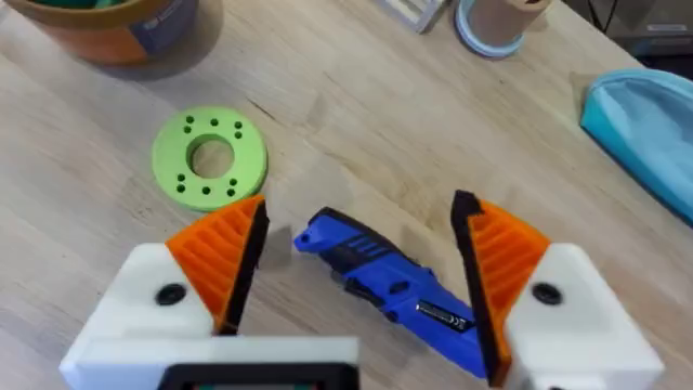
[INFO] the cup located at [498, 22] ↔ the spot at pixel [34, 192] distance: 42.4 centimeters.
[INFO] line length the spot at pixel [125, 293] to the blue screwdriver located at [395, 287]: 19.0 centimeters.
[INFO] lens-to-cup located at [498, 22] distance: 37.6 centimeters.
[INFO] measured depth of the blue screwdriver located at [395, 287]: 27.7 centimeters.
[INFO] the spot at pixel [465, 285] distance to camera: 36.6 centimeters.
